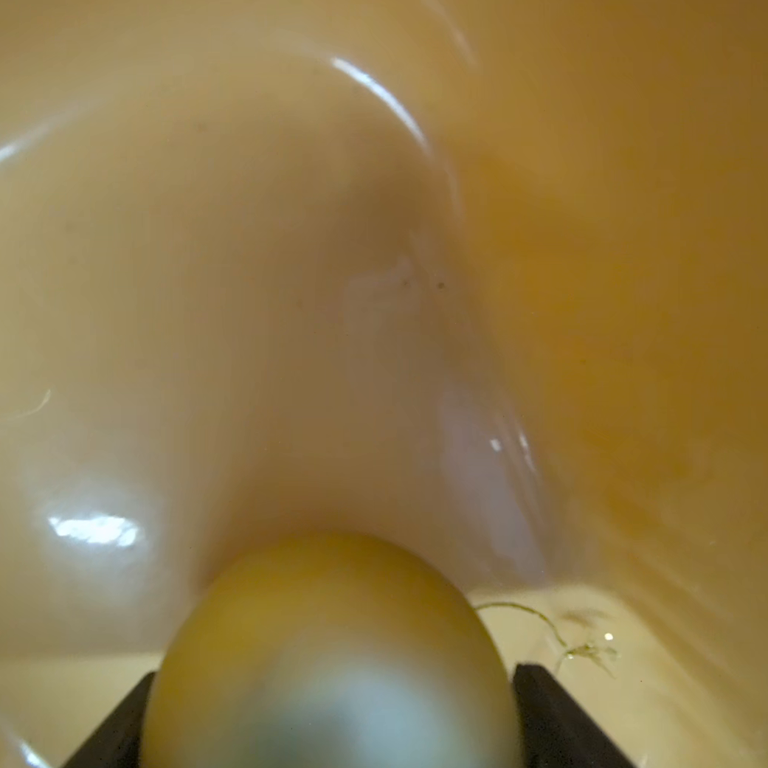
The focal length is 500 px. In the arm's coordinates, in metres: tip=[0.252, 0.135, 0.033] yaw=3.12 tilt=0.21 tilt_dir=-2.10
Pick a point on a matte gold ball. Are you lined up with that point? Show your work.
Matte gold ball: pixel (332, 744)
Going straight down, the gripper lands at: (335, 631)
Offset right in the image ≈ -0.004 m
Offset up in the image ≈ 0.016 m, ignoring height (the point only appears below the landing spot because of the viewpoint)
Image right, in the arm's axes = (cos(yaw), sin(yaw)) = (cos(3.12), sin(3.12)) = (-1.000, 0.022)
Image up, in the arm's axes = (-sin(yaw), cos(yaw)) = (-0.022, -1.000)
Move = offset right * image right + offset up * image up = -0.004 * (-1.000, 0.022) + 0.016 * (-0.022, -1.000) = (0.004, -0.016) m
Target = tip + move = (0.252, 0.135) + (0.004, -0.016) = (0.256, 0.119) m
Length of the move = sqrt(0.004^2 + (-0.016)^2) = 0.016 m
Lined up (within 0.02 m)? 0.016 < 0.02, so yes
